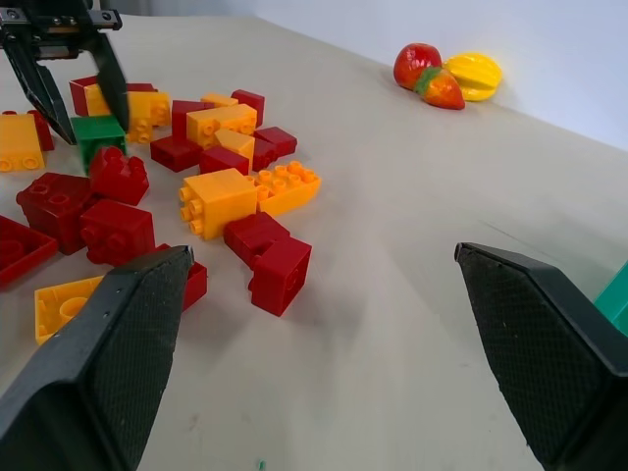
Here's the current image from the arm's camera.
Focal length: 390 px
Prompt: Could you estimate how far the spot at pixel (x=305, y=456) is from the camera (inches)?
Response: 6.0

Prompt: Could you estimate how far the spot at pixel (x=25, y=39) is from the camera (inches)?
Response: 9.8

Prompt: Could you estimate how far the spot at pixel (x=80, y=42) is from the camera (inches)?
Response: 11.2

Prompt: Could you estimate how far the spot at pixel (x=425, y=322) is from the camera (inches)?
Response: 8.7

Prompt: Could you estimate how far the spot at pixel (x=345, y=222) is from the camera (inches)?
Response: 11.4

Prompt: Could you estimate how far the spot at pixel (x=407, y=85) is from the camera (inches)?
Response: 23.6

